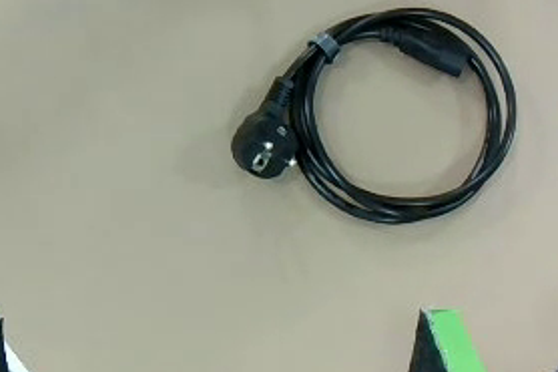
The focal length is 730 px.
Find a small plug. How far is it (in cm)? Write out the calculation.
Location: (265, 145)
Edges: (237, 128), (292, 128)
Size in pixels = 292 - 237 = 55 px
Real size ≈ 3.3 cm
Distance from the camera = focal length * real size / size in pixels = 730 * 3.3 / 55 = 43.8 cm
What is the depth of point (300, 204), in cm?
46.0
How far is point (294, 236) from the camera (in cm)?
45.5
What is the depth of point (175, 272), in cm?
45.2
